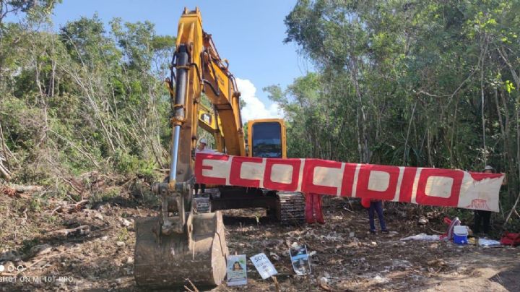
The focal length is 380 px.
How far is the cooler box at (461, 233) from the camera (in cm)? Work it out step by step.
Edges: (460, 225), (460, 244)
Real size: about 33.3 cm
Size in pixels = 244 - 225 = 19 px
Distance = focal length * real size / size in pixels = 380 * 33.3 / 19 = 666.0 cm
